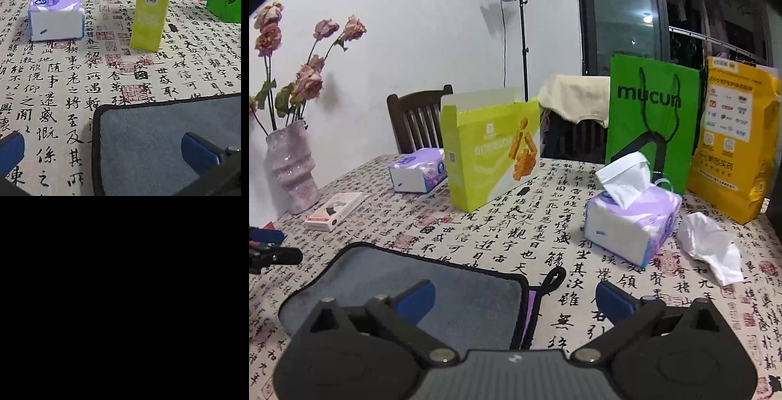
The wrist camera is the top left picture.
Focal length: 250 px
How far does the sealed tissue pack at column 57, row 15 lie from the point of view of this shot in mm?
Answer: 402 millimetres
Tell me the distance from the camera to the surface at column 91, row 192. (Unit: mm)
Answer: 226 millimetres
Of the two, the table at column 72, row 65 and the surface at column 93, row 191, which is closest to the camera?
Answer: the surface at column 93, row 191
The surface at column 107, row 156 — depth in mm?
Answer: 236 millimetres
